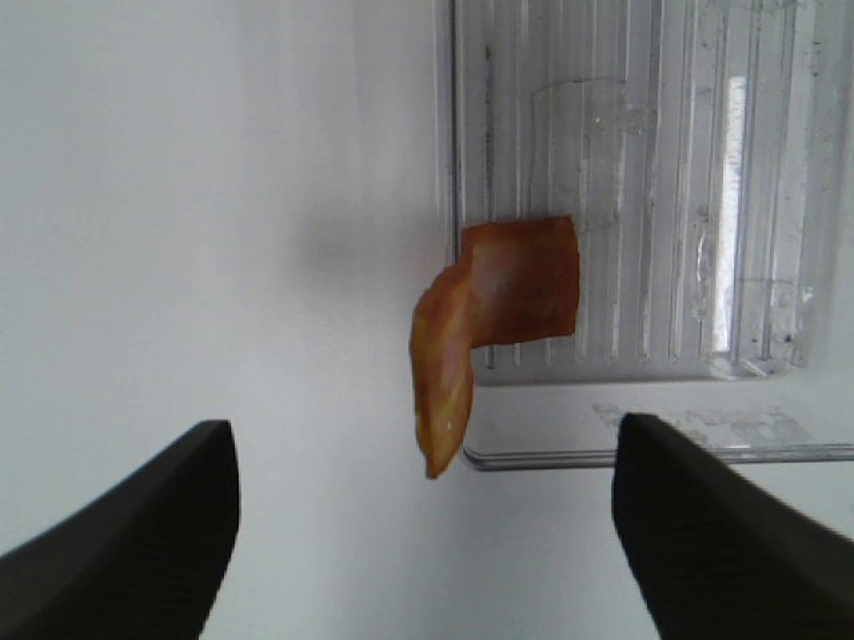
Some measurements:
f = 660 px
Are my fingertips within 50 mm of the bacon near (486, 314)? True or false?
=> false
